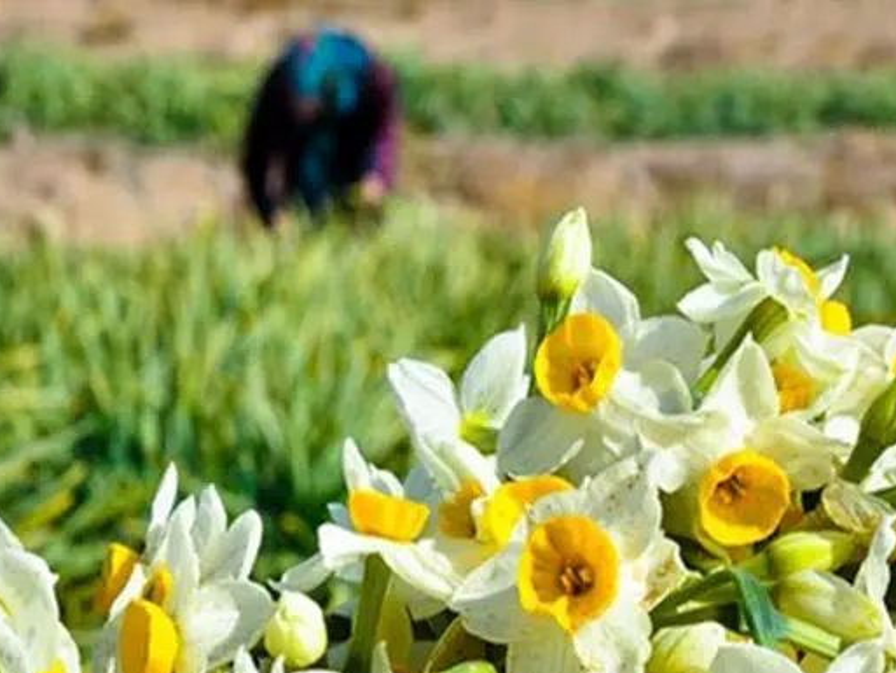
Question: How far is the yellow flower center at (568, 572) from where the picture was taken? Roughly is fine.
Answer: Roughly 45 cm.

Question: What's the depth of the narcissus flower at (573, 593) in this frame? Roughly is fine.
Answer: Roughly 45 cm.

